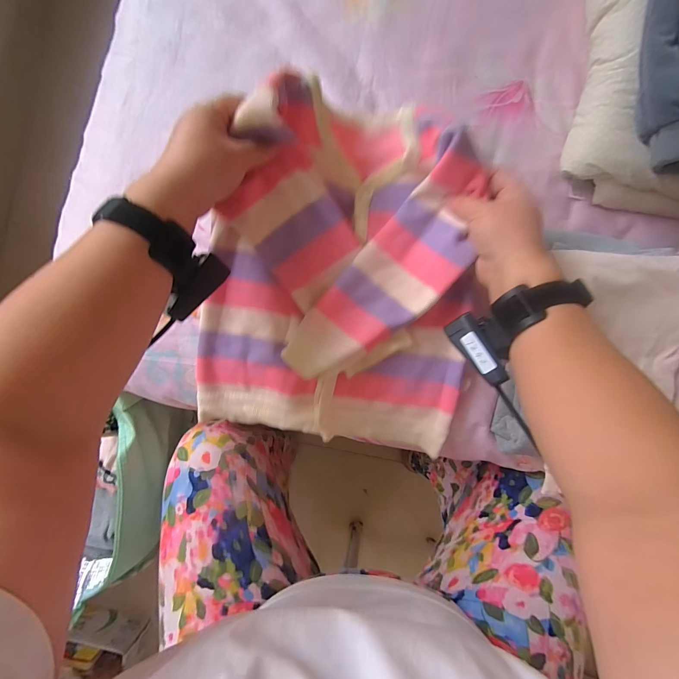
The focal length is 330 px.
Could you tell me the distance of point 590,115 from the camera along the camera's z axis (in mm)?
370

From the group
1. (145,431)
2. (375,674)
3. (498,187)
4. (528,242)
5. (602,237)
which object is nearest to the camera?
(375,674)

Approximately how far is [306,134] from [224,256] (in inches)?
5.92

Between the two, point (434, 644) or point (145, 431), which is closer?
point (434, 644)

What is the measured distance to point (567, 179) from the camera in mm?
417

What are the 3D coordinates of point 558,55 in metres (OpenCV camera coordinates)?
(0.275, -0.356, 0.417)

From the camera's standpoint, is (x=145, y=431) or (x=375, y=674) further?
(x=145, y=431)

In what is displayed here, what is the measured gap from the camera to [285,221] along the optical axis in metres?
0.341

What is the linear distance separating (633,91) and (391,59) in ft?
0.876

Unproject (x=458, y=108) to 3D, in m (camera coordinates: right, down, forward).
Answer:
(0.147, -0.284, 0.409)

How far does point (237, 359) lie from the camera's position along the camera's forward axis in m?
0.392

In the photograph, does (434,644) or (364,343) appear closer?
(434,644)

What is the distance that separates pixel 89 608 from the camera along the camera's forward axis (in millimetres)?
867

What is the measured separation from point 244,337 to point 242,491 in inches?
7.67

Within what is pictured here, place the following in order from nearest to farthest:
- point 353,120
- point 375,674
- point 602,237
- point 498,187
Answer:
1. point 375,674
2. point 498,187
3. point 353,120
4. point 602,237

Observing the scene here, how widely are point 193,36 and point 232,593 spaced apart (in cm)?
64.8

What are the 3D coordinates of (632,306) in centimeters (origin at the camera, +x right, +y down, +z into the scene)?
(29.5, -3.3, 33.5)

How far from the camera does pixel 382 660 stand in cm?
19.7

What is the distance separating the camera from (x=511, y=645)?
34.3 cm

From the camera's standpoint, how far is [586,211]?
1.365ft

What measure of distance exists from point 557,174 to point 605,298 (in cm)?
18.1

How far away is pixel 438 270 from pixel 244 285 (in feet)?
0.693

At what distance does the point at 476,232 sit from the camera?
304mm
